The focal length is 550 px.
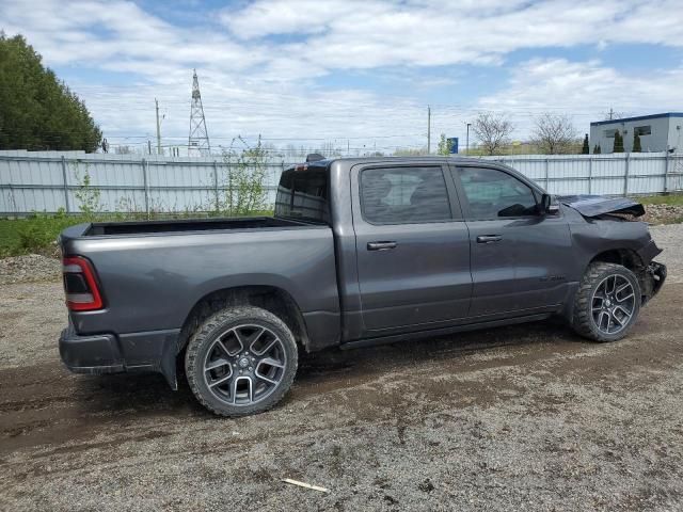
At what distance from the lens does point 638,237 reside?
5.23m

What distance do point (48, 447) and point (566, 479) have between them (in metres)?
3.05

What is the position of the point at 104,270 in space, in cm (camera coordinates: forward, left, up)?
(336, 145, -9)

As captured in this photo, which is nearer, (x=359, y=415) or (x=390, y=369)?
(x=359, y=415)

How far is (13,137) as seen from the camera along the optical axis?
37.8 meters

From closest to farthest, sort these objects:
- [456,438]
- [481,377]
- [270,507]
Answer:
[270,507], [456,438], [481,377]

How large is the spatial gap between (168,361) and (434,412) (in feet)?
6.00

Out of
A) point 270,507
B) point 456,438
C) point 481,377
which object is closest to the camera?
point 270,507

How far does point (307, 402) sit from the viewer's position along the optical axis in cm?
402

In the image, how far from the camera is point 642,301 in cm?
553

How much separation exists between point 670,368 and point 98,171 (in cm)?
2280

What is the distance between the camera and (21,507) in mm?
2795

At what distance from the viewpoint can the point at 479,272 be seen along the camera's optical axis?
14.6 ft

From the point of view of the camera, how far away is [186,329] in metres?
3.79

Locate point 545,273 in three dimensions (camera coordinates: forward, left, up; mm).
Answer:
(4766, -1769, -152)

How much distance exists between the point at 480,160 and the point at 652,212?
53.7 feet

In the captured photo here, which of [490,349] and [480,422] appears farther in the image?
[490,349]

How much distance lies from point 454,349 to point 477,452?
1934 millimetres

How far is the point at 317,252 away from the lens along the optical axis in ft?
12.8

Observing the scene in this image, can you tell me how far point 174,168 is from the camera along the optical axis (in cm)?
2350

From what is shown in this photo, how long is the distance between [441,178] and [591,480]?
8.04 feet

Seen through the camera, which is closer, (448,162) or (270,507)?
(270,507)

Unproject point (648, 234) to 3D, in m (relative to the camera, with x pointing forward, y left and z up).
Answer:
(5.35, -2.98, 0.21)
